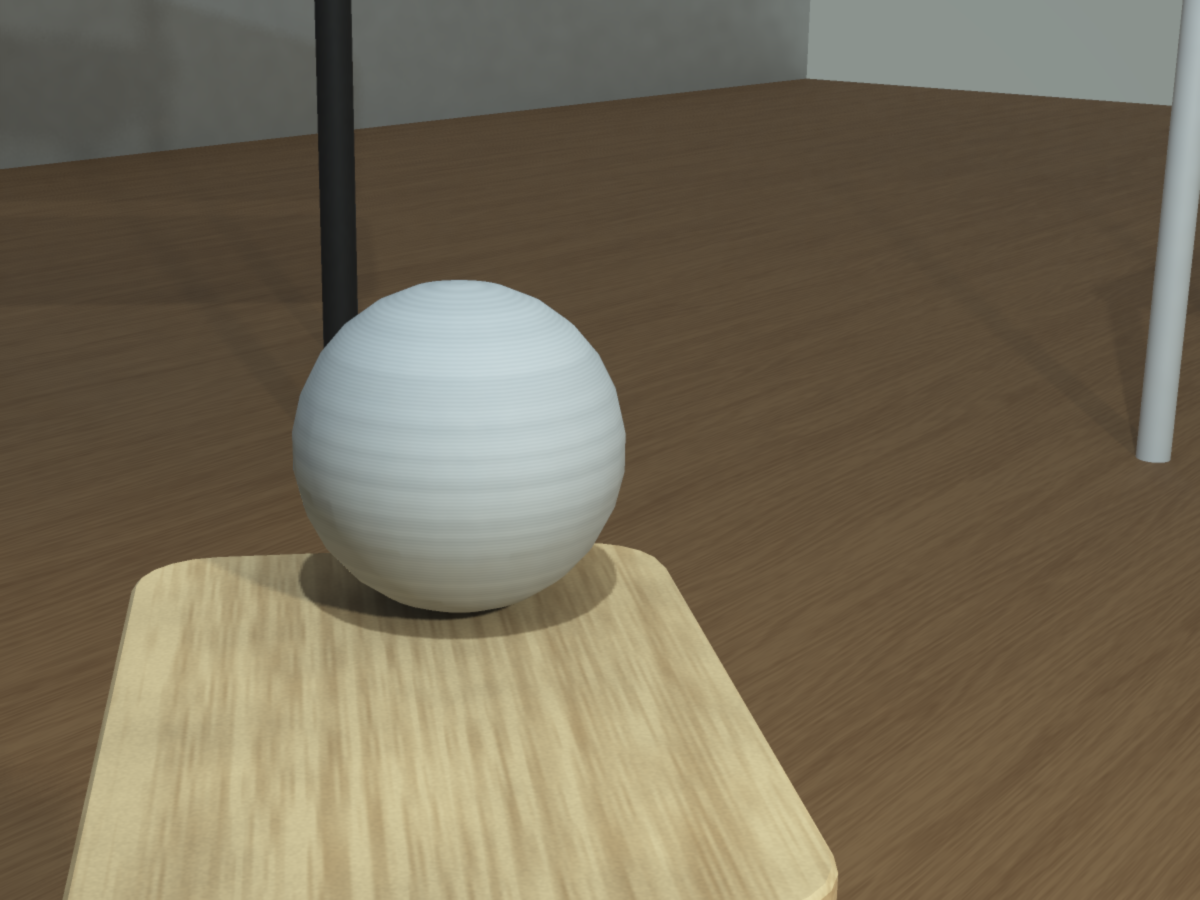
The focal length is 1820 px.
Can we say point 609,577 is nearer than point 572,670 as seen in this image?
No

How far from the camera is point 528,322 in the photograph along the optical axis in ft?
1.14

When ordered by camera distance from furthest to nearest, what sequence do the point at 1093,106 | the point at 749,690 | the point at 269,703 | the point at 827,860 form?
1. the point at 1093,106
2. the point at 749,690
3. the point at 269,703
4. the point at 827,860

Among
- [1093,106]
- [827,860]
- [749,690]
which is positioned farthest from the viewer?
[1093,106]

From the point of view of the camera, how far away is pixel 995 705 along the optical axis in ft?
3.40

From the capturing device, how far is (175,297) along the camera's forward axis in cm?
209.2

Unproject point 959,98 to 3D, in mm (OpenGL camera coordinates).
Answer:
(915, 895, -4638)

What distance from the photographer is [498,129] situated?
3792mm

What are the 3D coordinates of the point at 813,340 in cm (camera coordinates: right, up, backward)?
(22.6, 11.6, -193.2)

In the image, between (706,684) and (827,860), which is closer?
(827,860)

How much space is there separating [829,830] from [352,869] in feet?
2.13

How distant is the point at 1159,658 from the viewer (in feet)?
3.63

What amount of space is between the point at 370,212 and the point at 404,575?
7.919 feet

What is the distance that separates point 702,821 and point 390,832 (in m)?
0.05

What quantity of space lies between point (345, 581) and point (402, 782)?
9.5 cm

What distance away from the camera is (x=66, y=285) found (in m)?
2.15

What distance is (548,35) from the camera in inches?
165.27

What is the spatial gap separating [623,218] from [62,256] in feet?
2.68

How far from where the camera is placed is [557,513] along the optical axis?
344 millimetres

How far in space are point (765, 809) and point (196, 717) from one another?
0.336 ft

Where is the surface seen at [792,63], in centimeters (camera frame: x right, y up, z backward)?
(53.6, 107.6, -507.5)

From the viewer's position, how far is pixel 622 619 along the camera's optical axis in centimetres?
36.9
